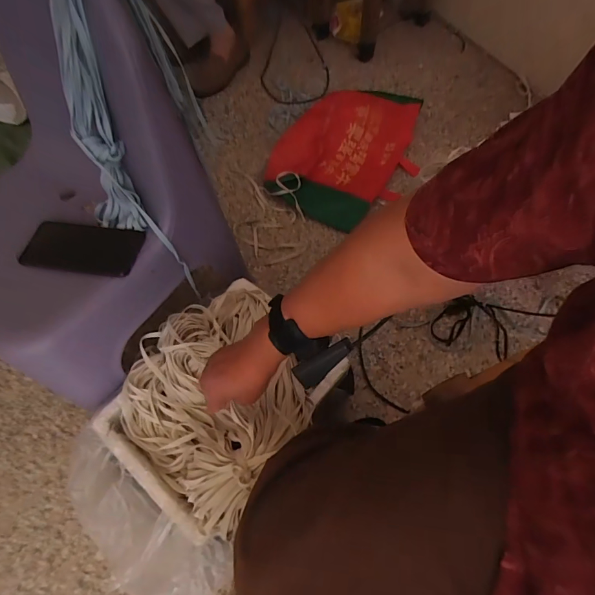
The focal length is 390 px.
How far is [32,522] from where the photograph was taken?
0.673 meters

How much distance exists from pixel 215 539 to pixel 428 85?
1166 millimetres

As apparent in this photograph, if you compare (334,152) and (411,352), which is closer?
(411,352)

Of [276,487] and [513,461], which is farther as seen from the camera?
[276,487]

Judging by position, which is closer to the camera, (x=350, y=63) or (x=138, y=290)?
(x=138, y=290)

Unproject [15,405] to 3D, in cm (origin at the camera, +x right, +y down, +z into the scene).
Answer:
(-56.2, 21.5, 77.0)

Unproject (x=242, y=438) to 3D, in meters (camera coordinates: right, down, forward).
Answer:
(-0.068, 0.175, 0.481)

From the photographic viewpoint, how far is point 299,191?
936 millimetres

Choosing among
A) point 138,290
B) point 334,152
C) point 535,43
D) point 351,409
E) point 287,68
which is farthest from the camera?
point 535,43

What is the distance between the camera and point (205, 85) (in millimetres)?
1240

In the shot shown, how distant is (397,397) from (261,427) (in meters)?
0.348

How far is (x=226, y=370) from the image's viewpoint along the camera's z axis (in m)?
0.442

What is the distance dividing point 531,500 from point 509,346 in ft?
1.886

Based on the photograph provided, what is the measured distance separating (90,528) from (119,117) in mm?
578

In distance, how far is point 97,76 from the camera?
0.448 metres

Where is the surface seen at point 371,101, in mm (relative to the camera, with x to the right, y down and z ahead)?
(196, -518, 1022)

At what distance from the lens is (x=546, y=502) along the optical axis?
0.254 m

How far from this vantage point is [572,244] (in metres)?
0.202

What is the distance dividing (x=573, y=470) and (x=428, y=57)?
1.185 m

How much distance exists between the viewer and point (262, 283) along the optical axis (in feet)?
2.904

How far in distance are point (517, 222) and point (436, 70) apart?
42.53 inches

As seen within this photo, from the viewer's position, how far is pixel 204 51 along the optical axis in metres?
1.167

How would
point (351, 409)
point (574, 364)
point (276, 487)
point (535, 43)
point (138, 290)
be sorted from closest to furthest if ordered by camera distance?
point (574, 364) → point (276, 487) → point (138, 290) → point (351, 409) → point (535, 43)
